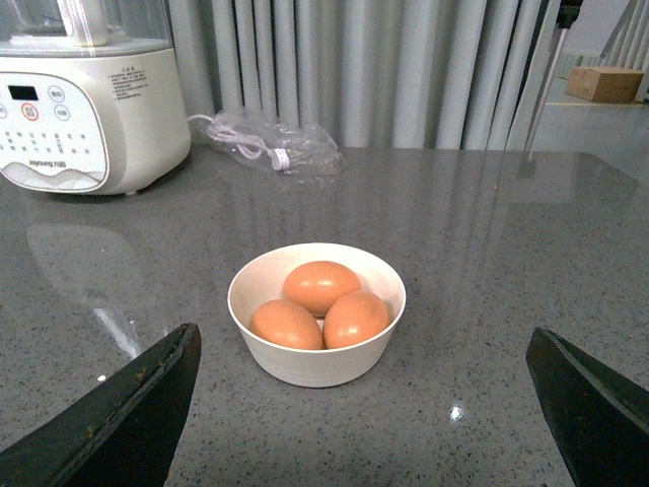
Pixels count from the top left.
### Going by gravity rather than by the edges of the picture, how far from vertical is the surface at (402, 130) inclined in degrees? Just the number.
0

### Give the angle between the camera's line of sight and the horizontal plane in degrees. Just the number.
30

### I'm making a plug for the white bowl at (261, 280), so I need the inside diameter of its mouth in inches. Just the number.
4.4

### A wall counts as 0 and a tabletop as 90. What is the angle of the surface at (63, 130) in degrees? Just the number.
2

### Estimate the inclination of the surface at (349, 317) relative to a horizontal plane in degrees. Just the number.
17

